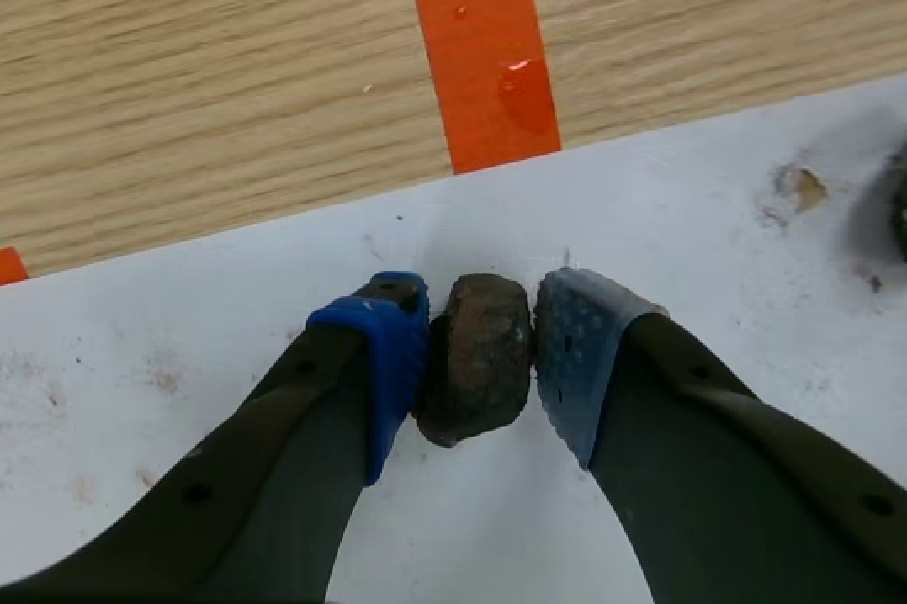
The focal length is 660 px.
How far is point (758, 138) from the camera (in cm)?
11.8
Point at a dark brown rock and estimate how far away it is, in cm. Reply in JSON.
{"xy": [475, 389], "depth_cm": 13.1}
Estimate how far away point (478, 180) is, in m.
0.120
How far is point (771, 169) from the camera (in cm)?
12.0
